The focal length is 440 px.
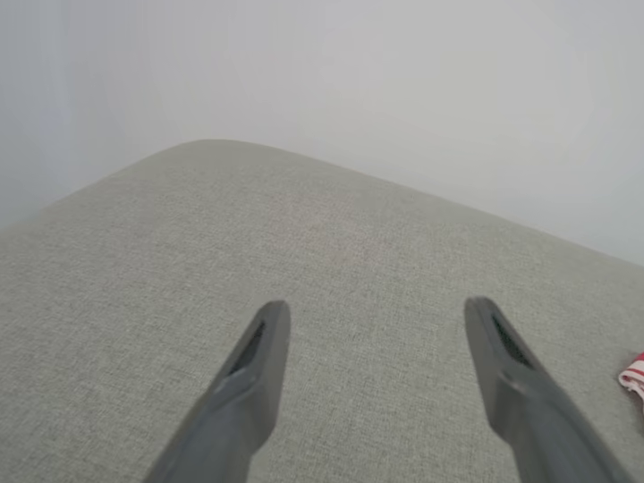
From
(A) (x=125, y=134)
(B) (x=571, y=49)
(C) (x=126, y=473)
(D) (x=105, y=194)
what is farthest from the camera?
(A) (x=125, y=134)

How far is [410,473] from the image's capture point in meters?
0.207

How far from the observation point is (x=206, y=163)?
475mm

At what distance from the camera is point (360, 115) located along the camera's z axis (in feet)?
2.107

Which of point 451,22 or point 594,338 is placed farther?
point 451,22

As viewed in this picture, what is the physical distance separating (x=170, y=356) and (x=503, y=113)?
52.3 centimetres

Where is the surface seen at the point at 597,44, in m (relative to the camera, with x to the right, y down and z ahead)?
(0.340, -0.246, 0.503)

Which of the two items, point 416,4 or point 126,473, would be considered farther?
point 416,4

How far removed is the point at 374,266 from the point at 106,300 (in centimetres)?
17.7

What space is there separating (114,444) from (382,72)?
21.28 inches

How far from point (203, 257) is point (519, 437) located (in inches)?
10.95

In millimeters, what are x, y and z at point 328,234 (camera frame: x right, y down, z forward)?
(6, -6, 367)

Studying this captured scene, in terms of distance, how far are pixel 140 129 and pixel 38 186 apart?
0.238 meters

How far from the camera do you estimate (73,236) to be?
0.335 meters

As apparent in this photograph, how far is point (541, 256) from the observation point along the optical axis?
39.7cm

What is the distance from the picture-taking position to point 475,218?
1.464 feet

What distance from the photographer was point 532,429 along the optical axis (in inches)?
2.65

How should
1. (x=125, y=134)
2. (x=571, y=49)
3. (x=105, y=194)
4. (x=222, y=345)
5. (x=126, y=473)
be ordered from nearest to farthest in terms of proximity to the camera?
1. (x=126, y=473)
2. (x=222, y=345)
3. (x=105, y=194)
4. (x=571, y=49)
5. (x=125, y=134)

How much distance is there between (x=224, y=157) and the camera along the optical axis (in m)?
0.490

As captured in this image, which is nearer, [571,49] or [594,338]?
[594,338]

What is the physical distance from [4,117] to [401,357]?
2.607 feet

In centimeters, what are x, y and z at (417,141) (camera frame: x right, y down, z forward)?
(13.9, -14.7, 63.4)

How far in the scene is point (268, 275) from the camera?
31.3cm
